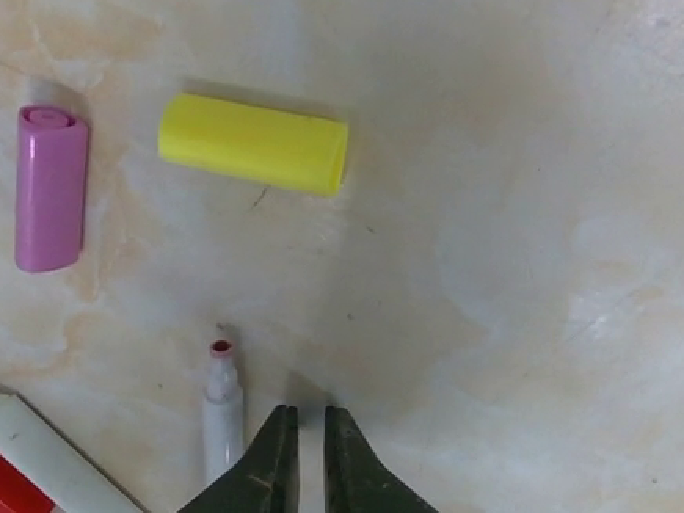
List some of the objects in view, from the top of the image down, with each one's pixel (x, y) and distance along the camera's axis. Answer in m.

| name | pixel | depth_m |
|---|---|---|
| purple marker cap | [52, 141] | 0.120 |
| yellow marker cap | [278, 148] | 0.110 |
| white marker | [223, 436] | 0.154 |

